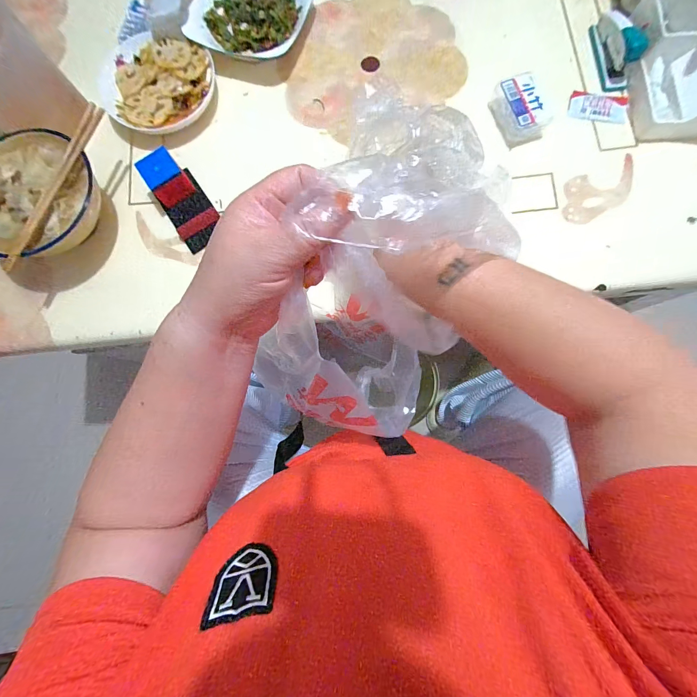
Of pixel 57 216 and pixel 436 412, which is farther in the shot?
pixel 436 412

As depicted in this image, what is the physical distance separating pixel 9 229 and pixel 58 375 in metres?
0.939

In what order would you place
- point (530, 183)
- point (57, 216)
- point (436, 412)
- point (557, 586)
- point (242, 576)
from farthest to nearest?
point (436, 412), point (530, 183), point (57, 216), point (242, 576), point (557, 586)

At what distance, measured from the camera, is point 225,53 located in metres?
0.470

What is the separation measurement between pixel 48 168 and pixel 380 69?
0.486m

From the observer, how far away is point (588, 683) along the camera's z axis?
5.54 inches

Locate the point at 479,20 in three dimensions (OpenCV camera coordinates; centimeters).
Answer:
(20.5, -51.4, 49.4)

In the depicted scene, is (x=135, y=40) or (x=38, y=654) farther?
(x=135, y=40)

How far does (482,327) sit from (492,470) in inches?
5.16

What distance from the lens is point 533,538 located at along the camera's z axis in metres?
0.205

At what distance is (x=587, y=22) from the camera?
0.484 meters

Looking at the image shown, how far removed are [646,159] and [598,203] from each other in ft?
0.324

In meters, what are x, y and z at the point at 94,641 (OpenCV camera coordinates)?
(-0.149, 0.172, 0.185)

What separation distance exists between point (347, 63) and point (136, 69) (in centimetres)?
31.7

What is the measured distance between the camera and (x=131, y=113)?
0.456m

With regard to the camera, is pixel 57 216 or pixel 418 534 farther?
pixel 57 216

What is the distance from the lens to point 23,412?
1.015m

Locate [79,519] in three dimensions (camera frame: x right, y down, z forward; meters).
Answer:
(-0.210, 0.134, 0.246)

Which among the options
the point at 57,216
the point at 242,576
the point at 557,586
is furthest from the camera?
the point at 57,216

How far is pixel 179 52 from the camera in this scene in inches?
18.01

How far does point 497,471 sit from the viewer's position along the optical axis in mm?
285

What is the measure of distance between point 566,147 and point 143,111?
2.020 ft

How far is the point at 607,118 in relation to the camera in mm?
457
